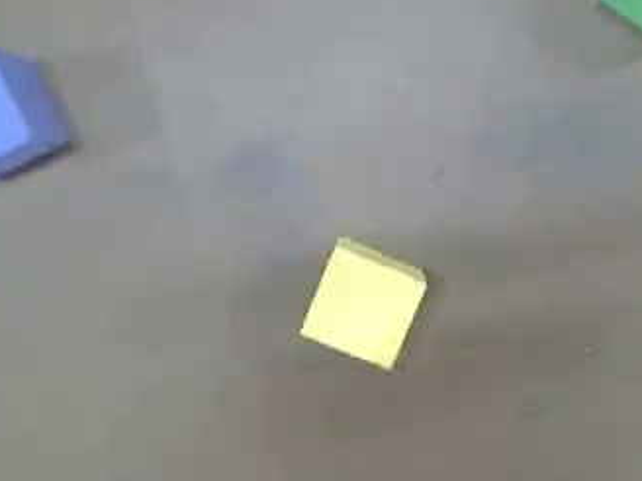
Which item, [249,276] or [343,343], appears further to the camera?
[249,276]

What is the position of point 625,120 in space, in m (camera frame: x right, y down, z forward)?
(0.208, -0.082, 0.504)

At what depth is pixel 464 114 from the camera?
1.676 ft

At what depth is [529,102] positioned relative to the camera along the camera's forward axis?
0.51 m

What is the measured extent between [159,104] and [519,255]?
266 mm

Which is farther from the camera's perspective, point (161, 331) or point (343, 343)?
point (161, 331)

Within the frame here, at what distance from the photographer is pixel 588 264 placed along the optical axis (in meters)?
0.52

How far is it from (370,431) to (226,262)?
0.16 metres

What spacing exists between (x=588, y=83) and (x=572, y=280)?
0.14m

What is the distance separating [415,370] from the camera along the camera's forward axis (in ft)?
1.74

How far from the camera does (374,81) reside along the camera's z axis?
1.683 ft

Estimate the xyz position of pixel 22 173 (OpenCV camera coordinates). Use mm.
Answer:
(-202, -45, 535)

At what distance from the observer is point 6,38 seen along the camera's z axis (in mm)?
527

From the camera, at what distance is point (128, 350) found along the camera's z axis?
0.54 m

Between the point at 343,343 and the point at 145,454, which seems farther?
the point at 145,454

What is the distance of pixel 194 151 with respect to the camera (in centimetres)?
52.6

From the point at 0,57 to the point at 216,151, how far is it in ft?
0.46

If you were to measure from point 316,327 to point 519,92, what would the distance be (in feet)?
0.69

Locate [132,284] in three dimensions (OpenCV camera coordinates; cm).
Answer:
(-13.0, 3.1, 53.8)

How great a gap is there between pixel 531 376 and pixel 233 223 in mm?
235

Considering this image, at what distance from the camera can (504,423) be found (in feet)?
1.74
